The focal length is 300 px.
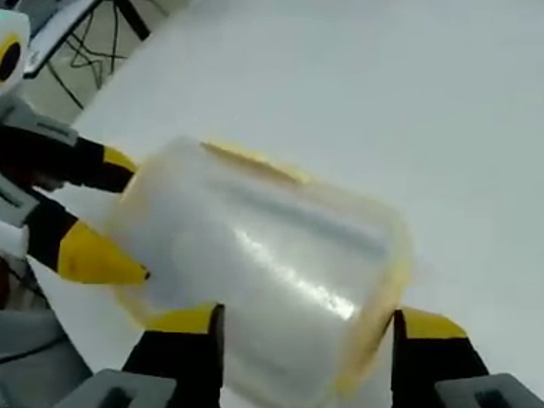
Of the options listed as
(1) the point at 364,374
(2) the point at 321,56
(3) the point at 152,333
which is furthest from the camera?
(2) the point at 321,56

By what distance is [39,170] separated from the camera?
160 mm

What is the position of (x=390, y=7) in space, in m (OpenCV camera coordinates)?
(0.146, -0.247, 0.302)

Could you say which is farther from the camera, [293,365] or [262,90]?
[262,90]

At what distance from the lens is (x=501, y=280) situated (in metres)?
0.15

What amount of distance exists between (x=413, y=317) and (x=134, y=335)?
22.8 cm

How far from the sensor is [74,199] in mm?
343

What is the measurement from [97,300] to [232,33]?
1.253 feet

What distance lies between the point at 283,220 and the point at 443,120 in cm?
15.5

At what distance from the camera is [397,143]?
219 millimetres

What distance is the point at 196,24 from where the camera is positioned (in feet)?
1.47

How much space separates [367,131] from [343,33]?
6.11 inches

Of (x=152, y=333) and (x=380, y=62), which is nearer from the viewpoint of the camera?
(x=152, y=333)

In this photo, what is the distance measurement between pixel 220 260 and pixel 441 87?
0.770 feet

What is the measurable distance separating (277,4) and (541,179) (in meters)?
0.42

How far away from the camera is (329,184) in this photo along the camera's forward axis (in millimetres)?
224

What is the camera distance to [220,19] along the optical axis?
1.390 feet

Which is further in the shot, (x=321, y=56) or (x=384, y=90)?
(x=321, y=56)

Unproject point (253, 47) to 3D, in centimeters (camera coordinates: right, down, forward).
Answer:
(-2.7, -19.6, 34.5)

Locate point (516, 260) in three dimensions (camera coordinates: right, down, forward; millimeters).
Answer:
(159, 42, 150)

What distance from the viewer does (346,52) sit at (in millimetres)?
286

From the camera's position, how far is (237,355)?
0.541ft

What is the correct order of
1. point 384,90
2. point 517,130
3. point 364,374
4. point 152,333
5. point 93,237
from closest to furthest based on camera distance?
1. point 152,333
2. point 93,237
3. point 364,374
4. point 517,130
5. point 384,90
